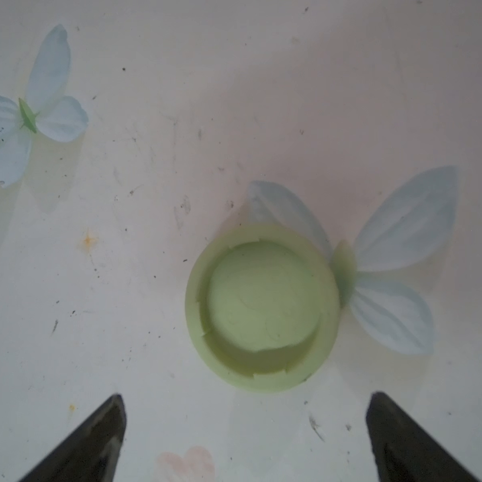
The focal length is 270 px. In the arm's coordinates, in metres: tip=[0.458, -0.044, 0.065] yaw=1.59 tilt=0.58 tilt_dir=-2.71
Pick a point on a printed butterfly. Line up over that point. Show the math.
Printed butterfly: pixel (411, 220)
Spot straight below the gripper: (270, 364)
Offset right in the image ≈ 0.070 m
Offset up in the image ≈ 0.069 m
Image right, in the arm's axes = (cos(yaw), sin(yaw)) = (cos(1.59), sin(1.59)) = (-0.019, 1.000)
Image up, in the arm's axes = (-sin(yaw), cos(yaw)) = (-1.000, -0.019)
Move = offset right · image right + offset up · image up = 0.070 · (-0.019, 1.000) + 0.069 · (-1.000, -0.019) = (-0.070, 0.069) m
Target = tip + move = (0.458, -0.044) + (-0.070, 0.069) = (0.388, 0.025) m
Length of the move = √((-0.070)² + 0.069²) = 0.098 m
Lined up before moving (within 0.02 m)? 0.098 ≥ 0.02, so no
